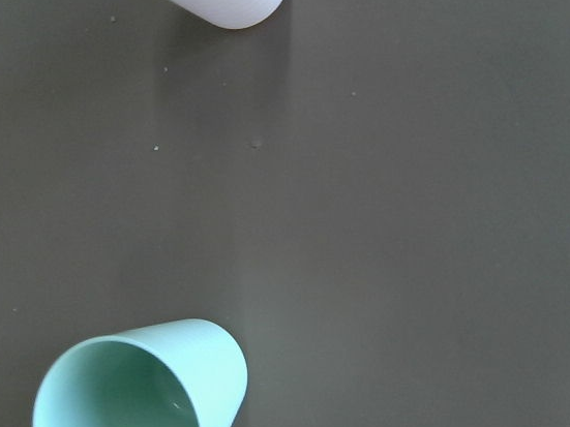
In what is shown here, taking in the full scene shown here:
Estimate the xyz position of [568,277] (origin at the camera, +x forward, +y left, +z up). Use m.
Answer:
(0.221, -0.128, -0.029)

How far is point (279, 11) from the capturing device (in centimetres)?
25.1

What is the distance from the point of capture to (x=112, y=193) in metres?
0.28

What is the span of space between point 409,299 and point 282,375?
3.04 inches

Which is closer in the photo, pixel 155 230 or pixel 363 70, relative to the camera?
pixel 363 70

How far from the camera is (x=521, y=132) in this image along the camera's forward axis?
0.22m

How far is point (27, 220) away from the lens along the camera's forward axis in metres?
0.29

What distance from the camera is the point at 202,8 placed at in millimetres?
213

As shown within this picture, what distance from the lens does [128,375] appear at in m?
0.25

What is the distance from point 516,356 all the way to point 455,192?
0.265 feet

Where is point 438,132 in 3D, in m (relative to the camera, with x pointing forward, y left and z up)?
(0.233, -0.074, 0.039)

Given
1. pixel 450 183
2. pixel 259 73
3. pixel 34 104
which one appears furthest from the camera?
pixel 34 104

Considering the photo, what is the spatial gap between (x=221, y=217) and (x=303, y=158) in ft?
0.18

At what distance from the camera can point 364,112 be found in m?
0.24

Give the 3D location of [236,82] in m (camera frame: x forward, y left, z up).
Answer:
(0.257, 0.026, 0.071)

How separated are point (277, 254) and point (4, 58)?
0.21 meters

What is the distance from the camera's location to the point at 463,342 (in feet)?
0.76

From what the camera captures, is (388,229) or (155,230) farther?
(155,230)

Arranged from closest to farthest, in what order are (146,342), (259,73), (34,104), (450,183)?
1. (146,342)
2. (450,183)
3. (259,73)
4. (34,104)

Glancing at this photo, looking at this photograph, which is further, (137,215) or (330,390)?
(137,215)

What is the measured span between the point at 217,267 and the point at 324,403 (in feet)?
0.29

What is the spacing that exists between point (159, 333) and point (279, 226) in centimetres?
8.2

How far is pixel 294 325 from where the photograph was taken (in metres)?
0.25
